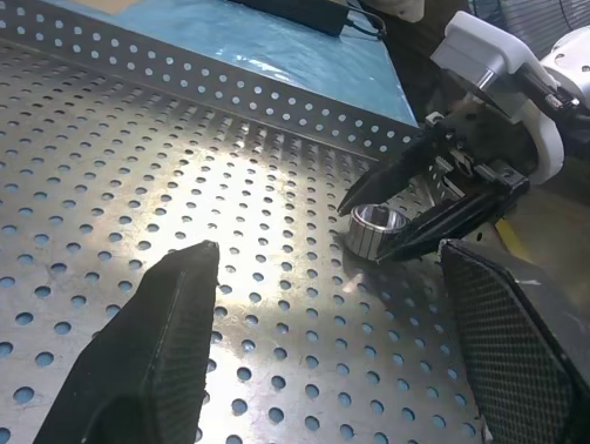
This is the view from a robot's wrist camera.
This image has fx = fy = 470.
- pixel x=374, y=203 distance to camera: 30.2 cm.
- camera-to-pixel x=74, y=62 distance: 35.1 cm.
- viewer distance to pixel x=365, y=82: 56.9 cm.
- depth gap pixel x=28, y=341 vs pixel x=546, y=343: 9.6 cm.
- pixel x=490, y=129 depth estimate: 27.7 cm.
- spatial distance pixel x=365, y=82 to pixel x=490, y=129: 31.6 cm.
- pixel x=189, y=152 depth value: 30.9 cm.
